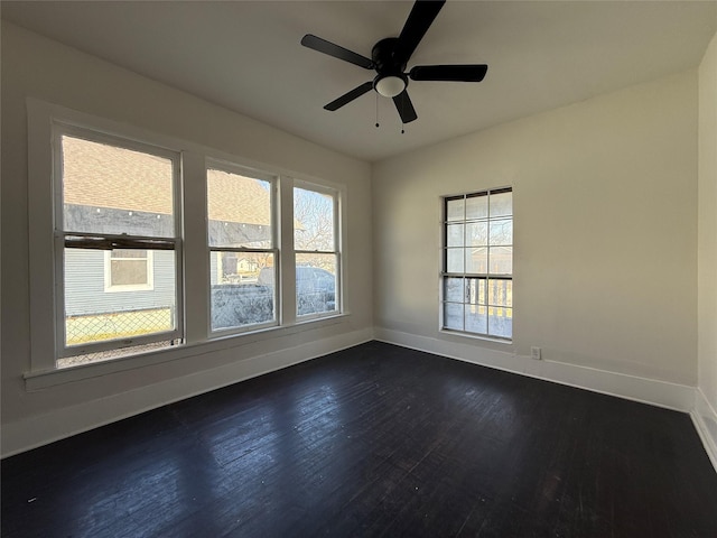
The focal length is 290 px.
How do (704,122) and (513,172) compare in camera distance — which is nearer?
(704,122)

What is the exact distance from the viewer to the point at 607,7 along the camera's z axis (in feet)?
6.07

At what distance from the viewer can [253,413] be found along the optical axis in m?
2.52

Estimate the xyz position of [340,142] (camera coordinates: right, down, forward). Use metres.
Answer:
(-0.25, -1.70, 3.95)

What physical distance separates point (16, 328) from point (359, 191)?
3907mm

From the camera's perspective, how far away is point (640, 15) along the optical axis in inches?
75.0

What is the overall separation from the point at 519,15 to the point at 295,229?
2910 mm

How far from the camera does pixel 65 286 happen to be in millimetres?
2236

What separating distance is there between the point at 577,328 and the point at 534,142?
2032 millimetres

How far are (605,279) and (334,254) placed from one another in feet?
10.4

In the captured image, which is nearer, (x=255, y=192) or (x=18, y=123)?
(x=18, y=123)

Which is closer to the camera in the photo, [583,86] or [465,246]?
[583,86]

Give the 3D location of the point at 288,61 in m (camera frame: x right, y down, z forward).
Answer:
(-0.56, -1.67, 2.35)

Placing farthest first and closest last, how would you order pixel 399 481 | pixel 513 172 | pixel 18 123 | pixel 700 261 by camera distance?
pixel 513 172 > pixel 700 261 > pixel 18 123 > pixel 399 481

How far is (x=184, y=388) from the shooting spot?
279cm

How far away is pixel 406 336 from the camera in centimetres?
443

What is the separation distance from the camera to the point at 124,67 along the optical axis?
2.45 m

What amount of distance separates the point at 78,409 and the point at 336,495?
6.99 feet

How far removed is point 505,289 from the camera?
3.54 m

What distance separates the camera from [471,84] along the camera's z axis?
2625 mm

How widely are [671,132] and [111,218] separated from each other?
4.84m

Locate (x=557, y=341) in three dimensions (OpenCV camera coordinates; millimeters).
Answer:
(2112, 768, 3104)

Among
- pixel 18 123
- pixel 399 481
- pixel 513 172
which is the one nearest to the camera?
pixel 399 481
